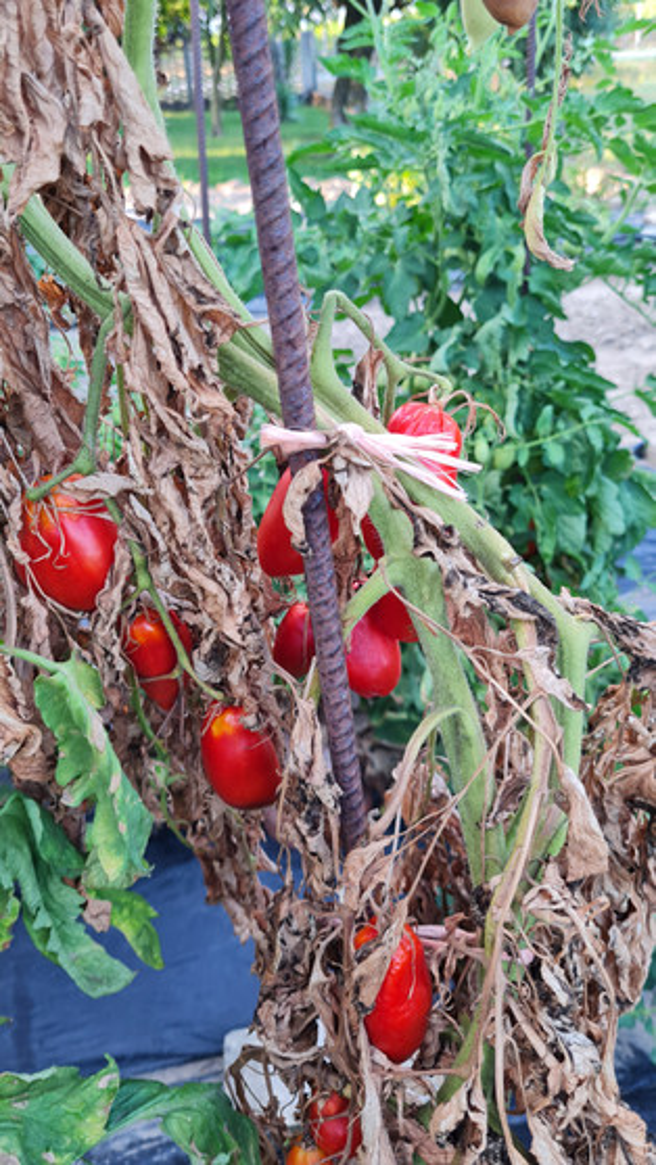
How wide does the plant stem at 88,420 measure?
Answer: about 7 millimetres
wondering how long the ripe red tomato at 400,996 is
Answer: about 60 millimetres
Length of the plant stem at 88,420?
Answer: about 86 millimetres
